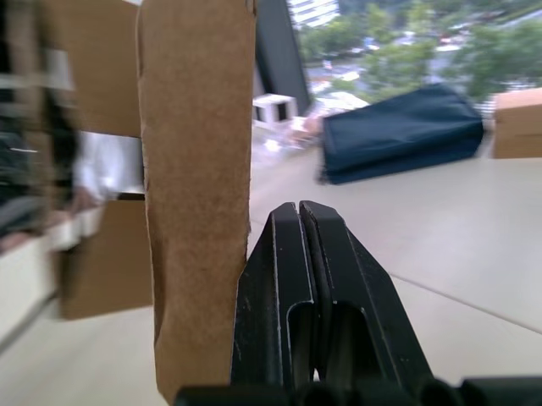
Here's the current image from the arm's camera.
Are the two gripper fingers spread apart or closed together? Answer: Closed together
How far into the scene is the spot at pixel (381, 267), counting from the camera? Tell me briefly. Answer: It's 3 inches away.
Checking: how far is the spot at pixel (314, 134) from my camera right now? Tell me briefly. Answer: 25 inches or so.
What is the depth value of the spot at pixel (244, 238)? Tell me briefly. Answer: Close to 3 inches.
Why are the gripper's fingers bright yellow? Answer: They aren't yellow; they're black.
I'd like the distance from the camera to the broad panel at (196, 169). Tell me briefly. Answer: Looks like 3 inches.
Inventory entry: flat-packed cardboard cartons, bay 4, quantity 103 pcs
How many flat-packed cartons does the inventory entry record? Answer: The entry records 103 pcs of flat-packed cardboard cartons.
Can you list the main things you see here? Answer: Black gripper, cardboard, dark blue bag-like object, window, trees
